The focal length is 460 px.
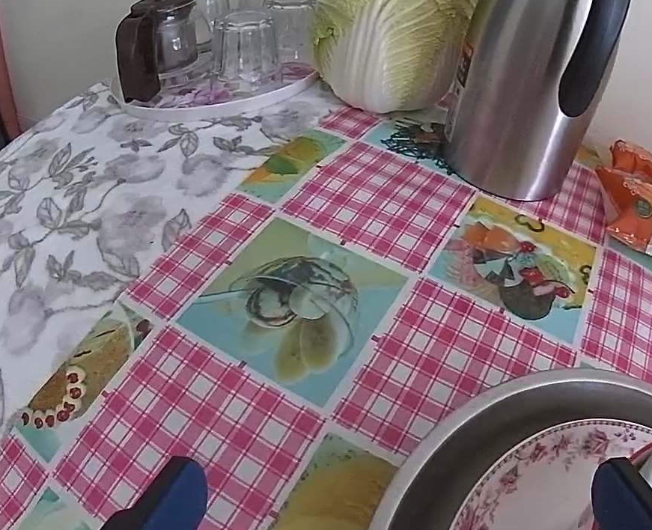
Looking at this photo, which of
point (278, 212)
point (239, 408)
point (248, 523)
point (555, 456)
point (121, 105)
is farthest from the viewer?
point (121, 105)

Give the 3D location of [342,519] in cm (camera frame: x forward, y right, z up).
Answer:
(21.0, 0.5, -13.0)

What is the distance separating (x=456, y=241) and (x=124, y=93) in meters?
0.384

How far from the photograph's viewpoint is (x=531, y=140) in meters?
0.345

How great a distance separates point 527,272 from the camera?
323mm

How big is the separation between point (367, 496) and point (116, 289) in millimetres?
222

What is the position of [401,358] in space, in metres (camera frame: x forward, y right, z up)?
(0.275, 0.046, -0.057)

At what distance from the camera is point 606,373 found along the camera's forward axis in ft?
0.658

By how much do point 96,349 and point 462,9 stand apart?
0.399 meters

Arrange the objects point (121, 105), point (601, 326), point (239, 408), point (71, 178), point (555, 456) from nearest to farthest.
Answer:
point (555, 456), point (239, 408), point (601, 326), point (71, 178), point (121, 105)

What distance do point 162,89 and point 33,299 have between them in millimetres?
291

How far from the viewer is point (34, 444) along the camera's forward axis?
0.230m

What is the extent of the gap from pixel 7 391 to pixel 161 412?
12.5 cm

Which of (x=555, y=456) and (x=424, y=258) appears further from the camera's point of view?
(x=424, y=258)

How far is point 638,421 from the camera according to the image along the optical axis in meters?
0.189

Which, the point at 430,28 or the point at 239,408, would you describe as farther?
the point at 430,28

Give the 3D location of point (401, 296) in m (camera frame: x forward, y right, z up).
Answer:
(0.306, 0.051, -0.021)

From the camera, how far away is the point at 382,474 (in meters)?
0.226

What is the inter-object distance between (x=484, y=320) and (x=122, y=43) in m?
0.445

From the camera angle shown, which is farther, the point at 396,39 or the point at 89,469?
the point at 396,39

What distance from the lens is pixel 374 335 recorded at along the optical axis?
28.6 cm

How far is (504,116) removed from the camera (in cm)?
34.3

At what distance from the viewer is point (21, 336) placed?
28.2 centimetres
